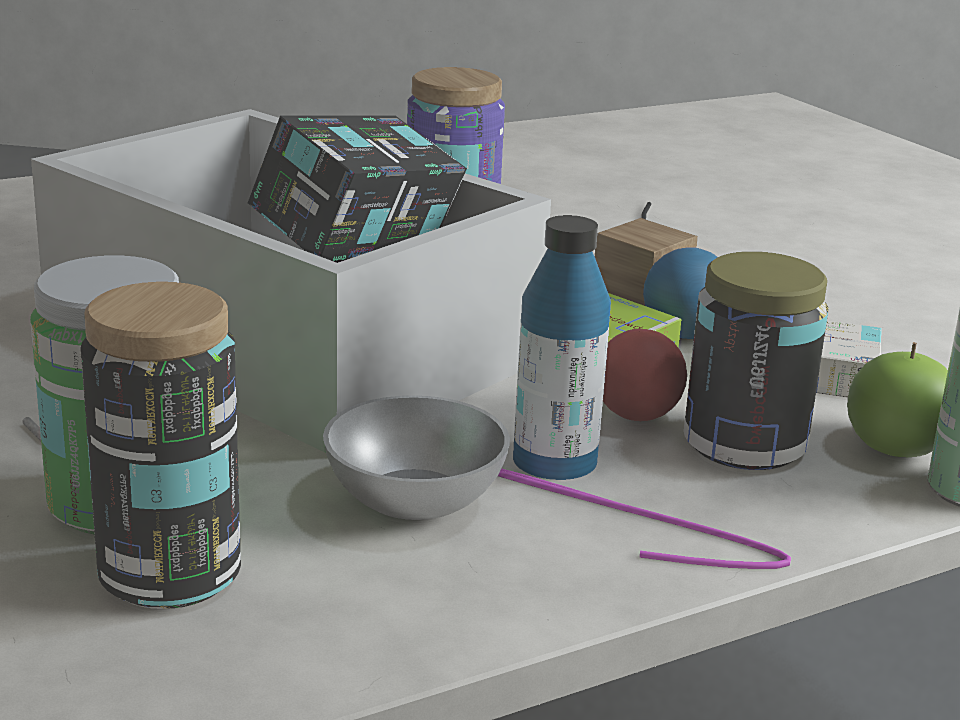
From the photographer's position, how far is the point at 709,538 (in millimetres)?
838

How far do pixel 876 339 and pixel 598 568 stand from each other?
34.0 centimetres

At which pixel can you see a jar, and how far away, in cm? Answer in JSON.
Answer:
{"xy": [756, 359], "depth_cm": 87.8}

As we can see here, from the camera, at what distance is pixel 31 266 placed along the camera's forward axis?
1.171 meters

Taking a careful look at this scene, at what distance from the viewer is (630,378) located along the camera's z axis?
93.5cm

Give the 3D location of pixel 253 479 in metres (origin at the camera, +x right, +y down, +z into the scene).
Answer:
(-0.133, 0.070, 0.878)

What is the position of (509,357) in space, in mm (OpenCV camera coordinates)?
(20, -2, 1015)

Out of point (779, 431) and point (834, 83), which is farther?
point (834, 83)

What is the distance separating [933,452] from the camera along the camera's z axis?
893 millimetres

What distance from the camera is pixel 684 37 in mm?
3461

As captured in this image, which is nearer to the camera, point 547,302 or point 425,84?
point 547,302

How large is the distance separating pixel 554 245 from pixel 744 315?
0.122 meters

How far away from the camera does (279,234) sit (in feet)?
3.847

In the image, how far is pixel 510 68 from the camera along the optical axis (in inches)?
139.75

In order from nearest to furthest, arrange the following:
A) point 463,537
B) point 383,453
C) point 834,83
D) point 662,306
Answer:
point 463,537, point 383,453, point 662,306, point 834,83

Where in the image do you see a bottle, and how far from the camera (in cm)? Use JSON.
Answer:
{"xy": [562, 355], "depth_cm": 85.9}

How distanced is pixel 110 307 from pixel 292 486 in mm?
199

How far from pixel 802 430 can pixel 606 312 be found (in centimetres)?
15.0

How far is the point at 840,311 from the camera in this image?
1157 mm
